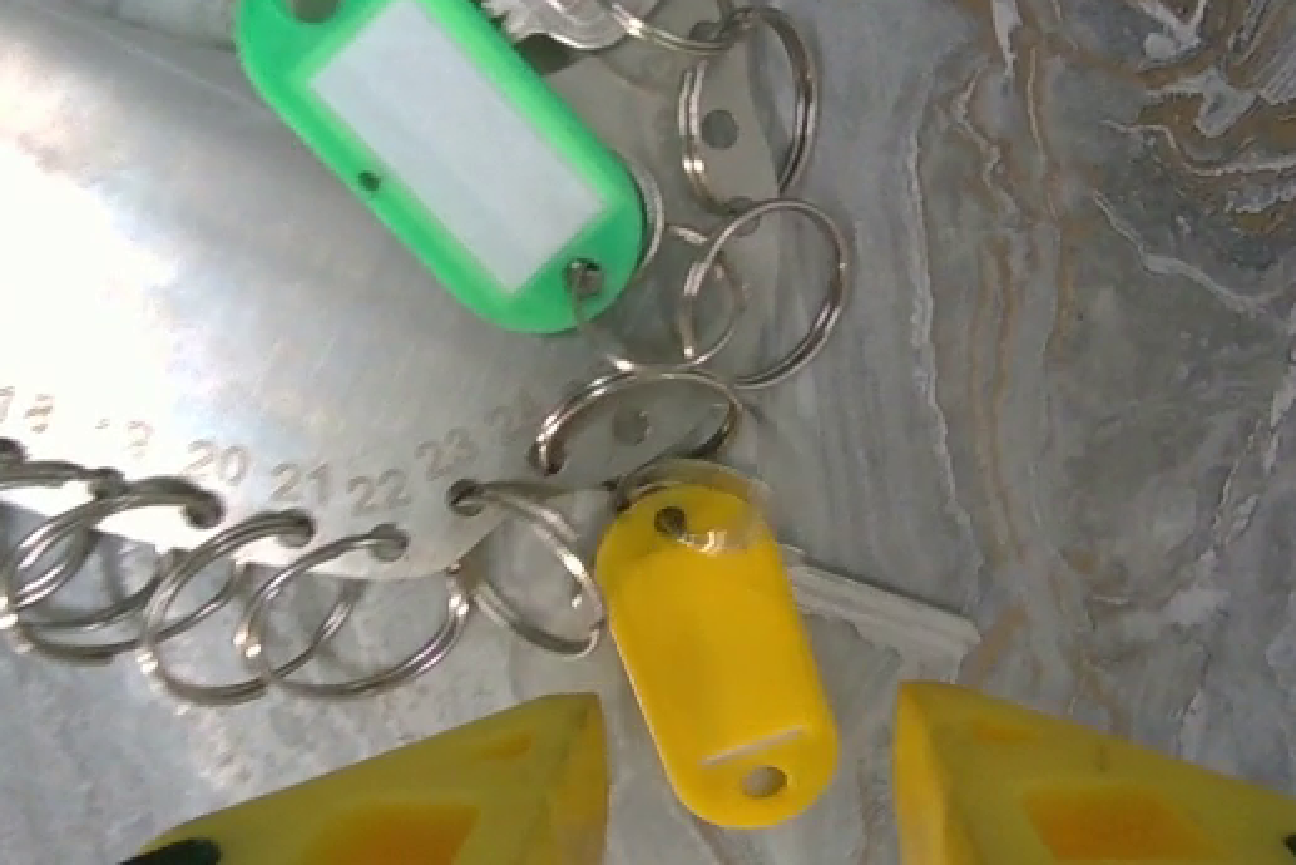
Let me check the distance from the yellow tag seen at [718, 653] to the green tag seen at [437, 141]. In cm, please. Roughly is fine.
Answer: 6 cm
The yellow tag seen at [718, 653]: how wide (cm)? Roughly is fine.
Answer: 2 cm
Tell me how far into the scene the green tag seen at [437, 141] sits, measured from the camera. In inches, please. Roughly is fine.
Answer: 4 in
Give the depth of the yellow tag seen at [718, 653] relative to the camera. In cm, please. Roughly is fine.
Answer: 11 cm
